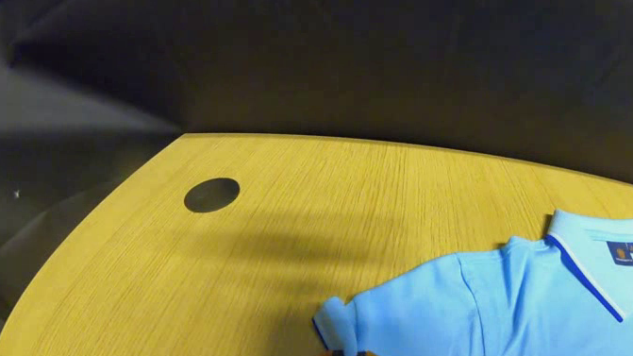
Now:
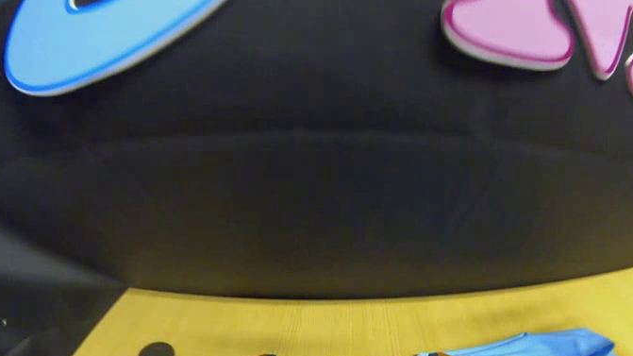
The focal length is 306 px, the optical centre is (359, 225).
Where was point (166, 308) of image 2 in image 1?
[230, 149]
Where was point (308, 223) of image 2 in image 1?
[469, 24]
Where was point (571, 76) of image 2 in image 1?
out of view
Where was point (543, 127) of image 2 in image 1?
out of view
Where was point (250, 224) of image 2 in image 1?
[399, 13]
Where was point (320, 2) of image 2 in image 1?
out of view
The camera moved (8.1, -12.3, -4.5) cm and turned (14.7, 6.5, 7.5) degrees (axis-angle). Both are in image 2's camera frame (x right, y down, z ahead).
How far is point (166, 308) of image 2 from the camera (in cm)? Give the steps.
In image 1: (230, 149)
Lens distortion: too large to triangulate
Depth by eye ≈ 34.0 cm
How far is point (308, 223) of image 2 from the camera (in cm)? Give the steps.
In image 1: (469, 24)
Lens distortion: too large to triangulate
Depth by eye ≈ 25.2 cm
